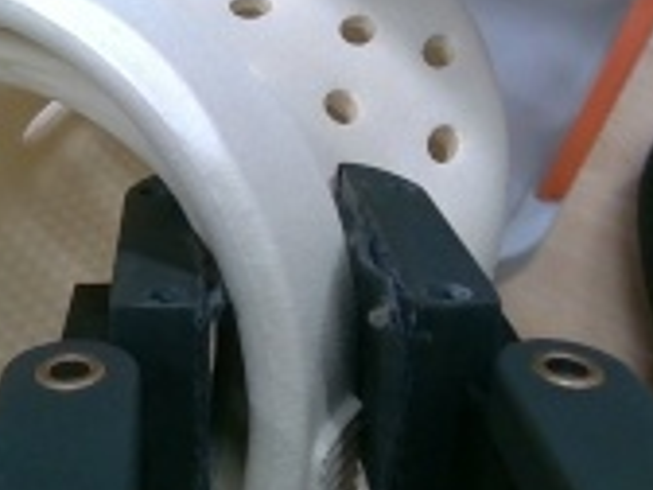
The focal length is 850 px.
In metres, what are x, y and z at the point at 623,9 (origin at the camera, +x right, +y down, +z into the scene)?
(0.097, -0.079, 0.294)

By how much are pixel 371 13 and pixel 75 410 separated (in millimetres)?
143

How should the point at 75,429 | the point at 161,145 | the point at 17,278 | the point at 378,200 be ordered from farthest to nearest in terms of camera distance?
the point at 17,278 > the point at 378,200 > the point at 161,145 > the point at 75,429

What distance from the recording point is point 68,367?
0.074 meters

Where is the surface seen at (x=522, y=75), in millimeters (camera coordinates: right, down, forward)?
(60, -53, 273)

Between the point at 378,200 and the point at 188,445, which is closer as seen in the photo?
the point at 188,445

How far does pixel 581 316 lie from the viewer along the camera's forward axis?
23.7cm

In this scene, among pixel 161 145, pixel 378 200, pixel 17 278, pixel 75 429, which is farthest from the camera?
pixel 17 278

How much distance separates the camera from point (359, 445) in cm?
9.5

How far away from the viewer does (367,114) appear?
0.178m

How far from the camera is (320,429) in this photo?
0.295 ft

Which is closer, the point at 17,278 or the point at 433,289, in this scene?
the point at 433,289

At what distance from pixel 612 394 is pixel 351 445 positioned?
0.099 ft

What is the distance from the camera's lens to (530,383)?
0.075 m

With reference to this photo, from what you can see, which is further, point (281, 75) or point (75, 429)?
point (281, 75)

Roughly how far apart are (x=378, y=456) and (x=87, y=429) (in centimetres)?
3.3

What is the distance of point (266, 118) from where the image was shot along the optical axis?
0.324 feet

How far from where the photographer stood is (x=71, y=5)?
8.8cm

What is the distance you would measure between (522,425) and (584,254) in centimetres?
18.6

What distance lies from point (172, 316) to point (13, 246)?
10.5cm

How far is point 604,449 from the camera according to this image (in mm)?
67

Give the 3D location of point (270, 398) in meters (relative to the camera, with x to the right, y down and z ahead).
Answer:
(-0.006, 0.015, 0.087)

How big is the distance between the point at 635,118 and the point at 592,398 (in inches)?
8.86
